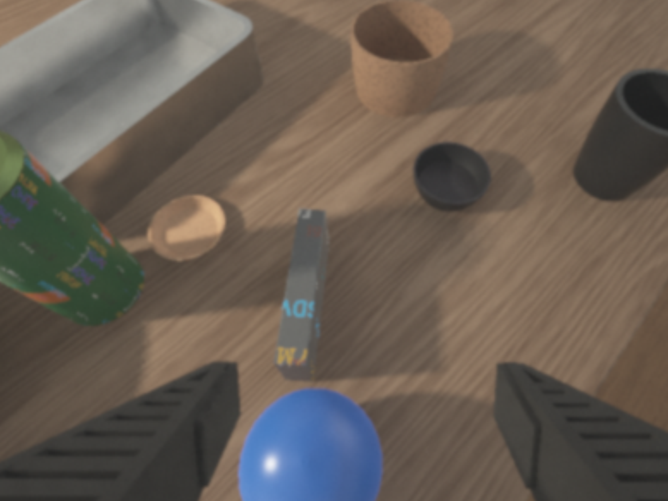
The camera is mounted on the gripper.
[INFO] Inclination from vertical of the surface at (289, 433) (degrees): 66
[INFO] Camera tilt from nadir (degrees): 27
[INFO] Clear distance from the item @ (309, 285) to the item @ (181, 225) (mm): 59
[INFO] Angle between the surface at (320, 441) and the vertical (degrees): 73
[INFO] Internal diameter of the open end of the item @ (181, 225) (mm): 50
